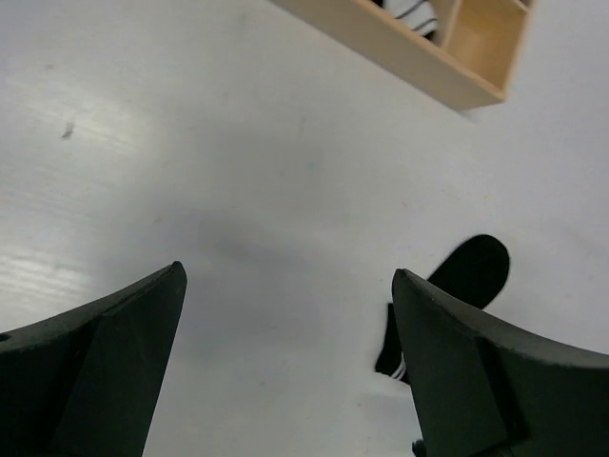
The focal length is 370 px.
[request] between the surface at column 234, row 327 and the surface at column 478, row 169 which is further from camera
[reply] The farther one is the surface at column 478, row 169.
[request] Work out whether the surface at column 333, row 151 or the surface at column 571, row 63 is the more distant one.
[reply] The surface at column 571, row 63, I'd say.
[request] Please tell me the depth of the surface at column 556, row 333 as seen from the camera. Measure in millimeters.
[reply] Its depth is about 494 mm.
